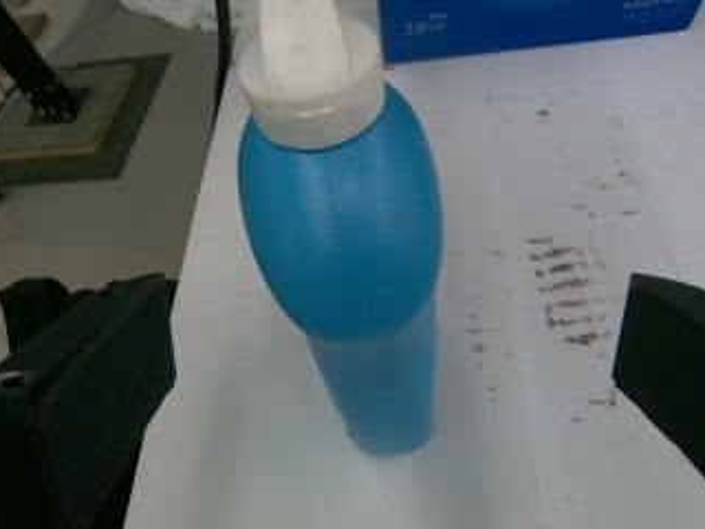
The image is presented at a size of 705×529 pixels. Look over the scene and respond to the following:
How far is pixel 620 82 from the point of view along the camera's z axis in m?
0.358

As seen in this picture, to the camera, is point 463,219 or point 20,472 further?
point 463,219

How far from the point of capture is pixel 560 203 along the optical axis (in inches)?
11.95

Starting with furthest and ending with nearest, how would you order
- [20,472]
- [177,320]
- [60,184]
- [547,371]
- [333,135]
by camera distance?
[60,184] > [177,320] > [547,371] > [333,135] > [20,472]

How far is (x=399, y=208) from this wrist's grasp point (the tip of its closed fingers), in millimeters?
20

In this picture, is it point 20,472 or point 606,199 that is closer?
point 20,472

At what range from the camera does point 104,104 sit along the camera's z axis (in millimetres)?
1501

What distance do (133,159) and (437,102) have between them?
1230 millimetres

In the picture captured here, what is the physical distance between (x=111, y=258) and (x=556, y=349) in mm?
1168

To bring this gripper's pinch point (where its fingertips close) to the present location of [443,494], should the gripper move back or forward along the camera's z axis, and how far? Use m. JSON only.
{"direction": "forward", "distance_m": 0.110}

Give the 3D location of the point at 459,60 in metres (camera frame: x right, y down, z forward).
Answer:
(0.089, -0.170, 0.399)

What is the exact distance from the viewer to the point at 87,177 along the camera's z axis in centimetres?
135.8

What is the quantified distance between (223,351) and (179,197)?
3.526 feet

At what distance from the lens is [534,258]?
0.932ft

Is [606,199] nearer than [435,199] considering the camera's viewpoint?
No

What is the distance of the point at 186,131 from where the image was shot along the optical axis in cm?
140.3

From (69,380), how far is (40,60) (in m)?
1.749

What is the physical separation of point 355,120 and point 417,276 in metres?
0.040

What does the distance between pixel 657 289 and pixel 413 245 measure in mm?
50

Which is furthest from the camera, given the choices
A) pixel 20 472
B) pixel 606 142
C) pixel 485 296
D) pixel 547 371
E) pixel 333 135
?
pixel 606 142

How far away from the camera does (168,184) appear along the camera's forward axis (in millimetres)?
1292

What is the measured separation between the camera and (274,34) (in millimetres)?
99

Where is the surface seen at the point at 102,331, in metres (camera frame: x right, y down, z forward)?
(-0.037, 0.010, 0.070)

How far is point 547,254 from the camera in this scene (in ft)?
0.935

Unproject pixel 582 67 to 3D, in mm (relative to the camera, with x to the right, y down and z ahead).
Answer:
(180, -155, 374)

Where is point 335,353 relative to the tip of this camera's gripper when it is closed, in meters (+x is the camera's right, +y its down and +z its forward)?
(-0.013, 0.019, 0.027)

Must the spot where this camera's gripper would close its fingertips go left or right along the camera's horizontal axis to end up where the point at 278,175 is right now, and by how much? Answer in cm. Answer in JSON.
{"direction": "left", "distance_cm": 2.5}
